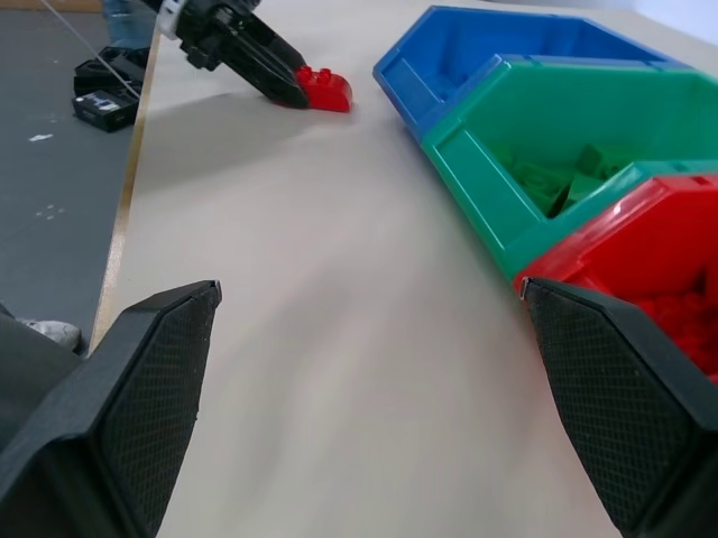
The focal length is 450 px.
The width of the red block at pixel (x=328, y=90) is 3.9 cm.
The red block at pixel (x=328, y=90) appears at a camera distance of 33.8 cm.
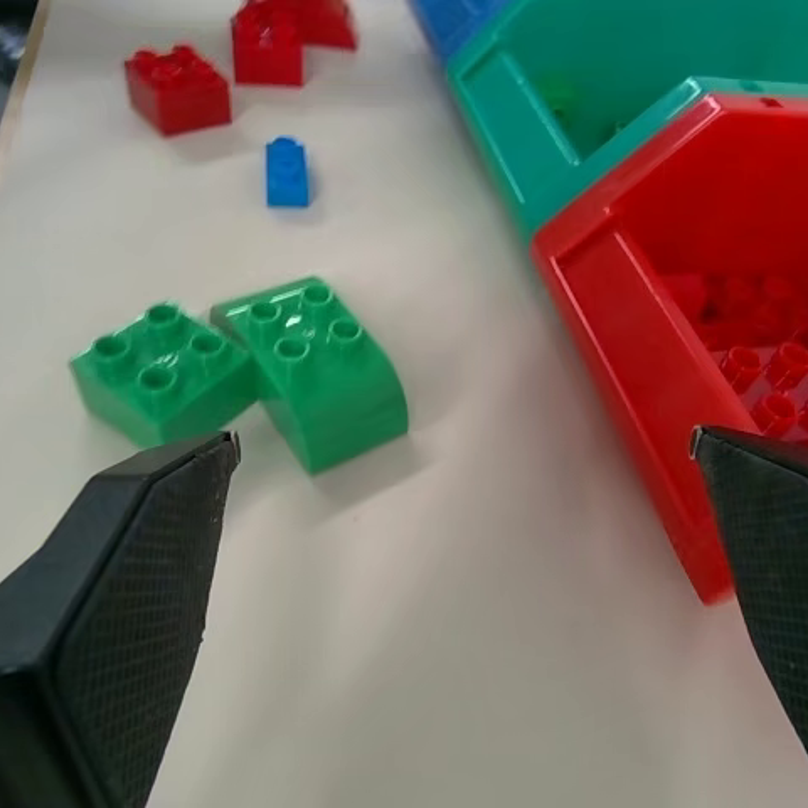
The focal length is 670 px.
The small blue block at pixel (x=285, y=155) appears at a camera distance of 25.6 cm.
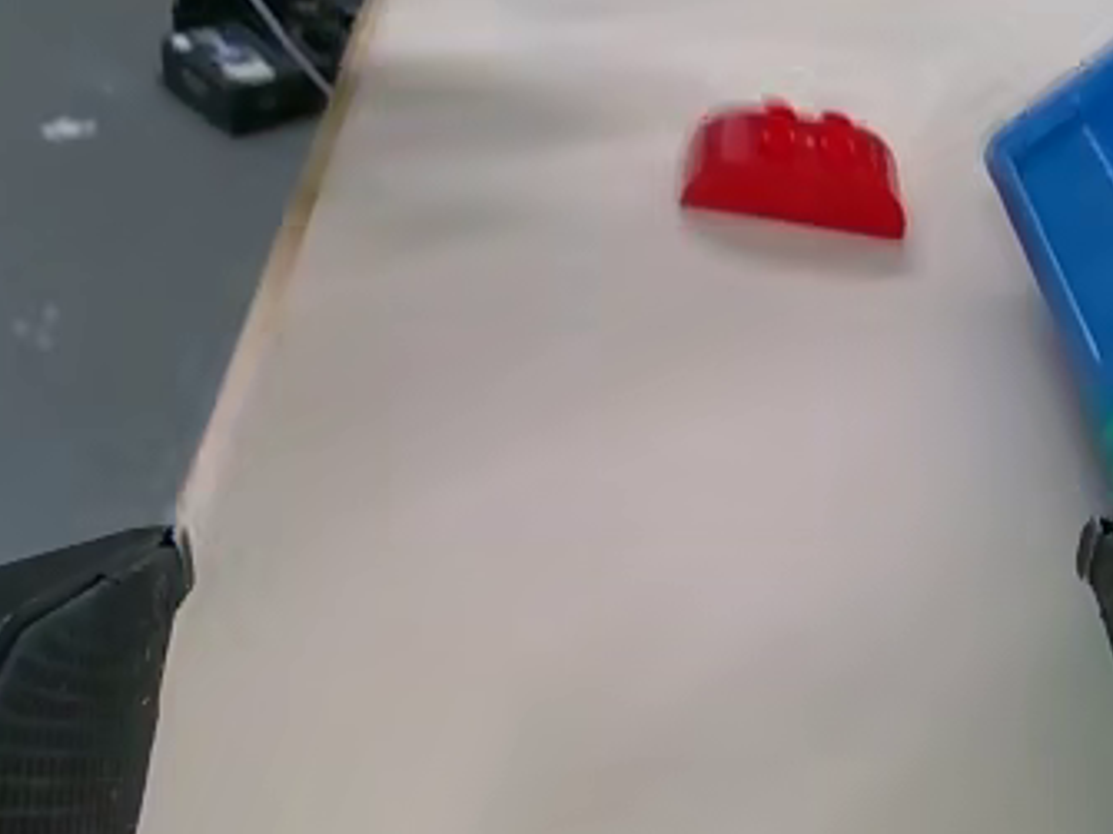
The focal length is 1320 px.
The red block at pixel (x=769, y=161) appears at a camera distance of 34.5 cm.
